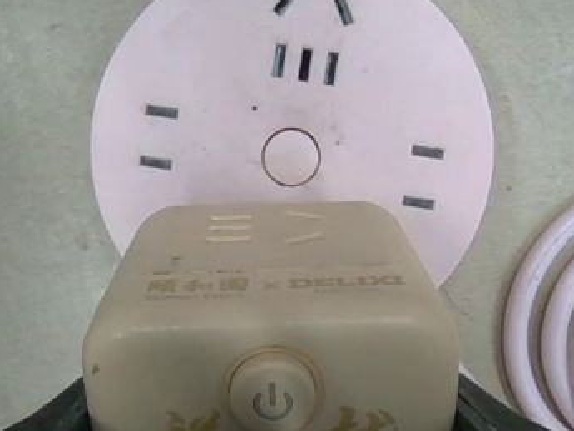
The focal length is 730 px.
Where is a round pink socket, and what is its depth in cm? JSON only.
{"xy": [290, 92], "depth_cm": 17.6}
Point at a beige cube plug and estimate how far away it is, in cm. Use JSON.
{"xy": [270, 353], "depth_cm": 10.7}
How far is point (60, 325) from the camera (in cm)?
21.8
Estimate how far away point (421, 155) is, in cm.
17.9
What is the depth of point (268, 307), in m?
0.109
